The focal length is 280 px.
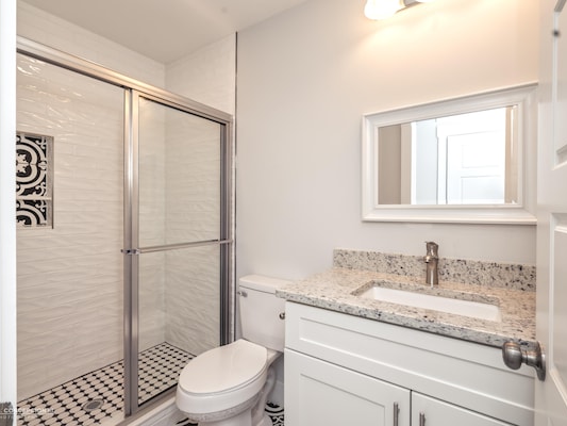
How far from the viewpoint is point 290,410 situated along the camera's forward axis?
3.74 ft

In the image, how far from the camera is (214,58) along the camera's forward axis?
2.05 metres

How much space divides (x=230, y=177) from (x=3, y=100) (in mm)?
1614

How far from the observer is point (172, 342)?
1846 mm

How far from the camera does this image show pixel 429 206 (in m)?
1.31

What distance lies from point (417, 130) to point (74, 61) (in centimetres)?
153

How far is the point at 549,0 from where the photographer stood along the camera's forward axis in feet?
1.86

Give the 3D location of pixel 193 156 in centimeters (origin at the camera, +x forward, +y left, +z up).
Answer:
(189, 61, 38)

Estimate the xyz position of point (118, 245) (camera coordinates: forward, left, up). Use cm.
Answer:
(203, 121, -24)

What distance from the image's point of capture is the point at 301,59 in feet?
5.46

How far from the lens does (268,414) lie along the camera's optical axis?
5.39 ft

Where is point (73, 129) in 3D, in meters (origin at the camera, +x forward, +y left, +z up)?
(1.83, 1.39, 0.55)

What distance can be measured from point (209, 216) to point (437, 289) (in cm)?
139

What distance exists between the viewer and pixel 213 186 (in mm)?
1934

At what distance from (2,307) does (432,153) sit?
146 centimetres

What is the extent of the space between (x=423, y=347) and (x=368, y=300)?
0.72ft

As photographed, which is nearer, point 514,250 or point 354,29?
point 514,250

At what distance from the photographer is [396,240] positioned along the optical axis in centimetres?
139

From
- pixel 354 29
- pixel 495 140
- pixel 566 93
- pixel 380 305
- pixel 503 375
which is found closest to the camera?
pixel 566 93

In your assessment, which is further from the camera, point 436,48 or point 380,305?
point 436,48

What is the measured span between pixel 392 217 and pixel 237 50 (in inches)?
59.5

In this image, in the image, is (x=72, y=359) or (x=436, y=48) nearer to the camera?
(x=436, y=48)

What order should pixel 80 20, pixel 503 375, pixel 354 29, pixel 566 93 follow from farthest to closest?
pixel 80 20 > pixel 354 29 > pixel 503 375 > pixel 566 93
